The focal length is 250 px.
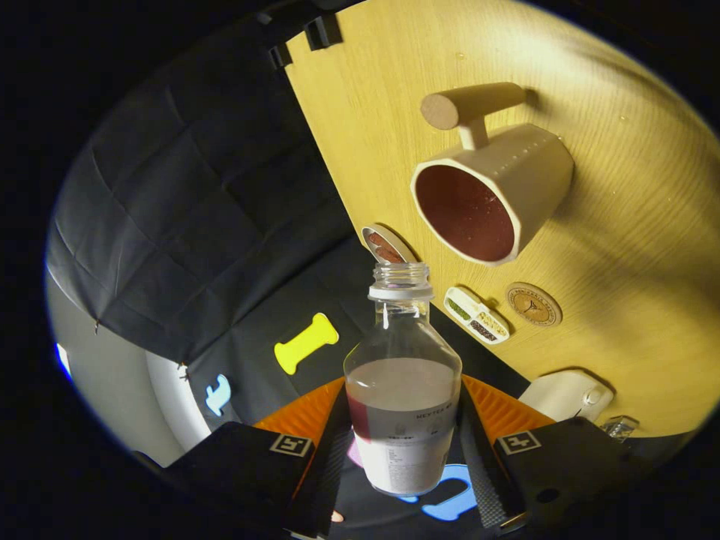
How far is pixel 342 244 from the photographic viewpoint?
3.799 feet

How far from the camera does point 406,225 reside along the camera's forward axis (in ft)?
1.472

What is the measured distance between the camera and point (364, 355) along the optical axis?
0.357 feet

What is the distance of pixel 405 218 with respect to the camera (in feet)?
1.417

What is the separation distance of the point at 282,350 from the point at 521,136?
3.399 ft

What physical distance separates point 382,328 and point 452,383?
0.045 meters

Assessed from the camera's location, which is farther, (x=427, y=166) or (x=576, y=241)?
(x=576, y=241)

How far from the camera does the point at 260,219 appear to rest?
97.1 centimetres

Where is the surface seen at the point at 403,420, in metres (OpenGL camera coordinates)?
(0.016, -0.076, -0.088)

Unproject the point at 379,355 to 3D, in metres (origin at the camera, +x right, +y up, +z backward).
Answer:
(0.008, -0.044, -0.105)

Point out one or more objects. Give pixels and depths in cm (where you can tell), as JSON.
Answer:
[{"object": "wooden table", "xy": [633, 225]}, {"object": "cup", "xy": [492, 199]}, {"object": "bottle", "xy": [403, 397], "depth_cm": 9.1}, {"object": "small oblong tray", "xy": [476, 315], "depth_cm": 40.3}, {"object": "small round dish", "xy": [385, 244]}]

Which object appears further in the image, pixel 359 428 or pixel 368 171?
pixel 368 171

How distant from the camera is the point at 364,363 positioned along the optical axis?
0.106 m

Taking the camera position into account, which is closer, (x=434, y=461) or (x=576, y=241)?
(x=434, y=461)

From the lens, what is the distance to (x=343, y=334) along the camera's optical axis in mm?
860

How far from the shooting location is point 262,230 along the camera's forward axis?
1.006 metres

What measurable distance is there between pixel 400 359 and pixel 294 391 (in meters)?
0.888

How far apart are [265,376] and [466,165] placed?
1.072 m
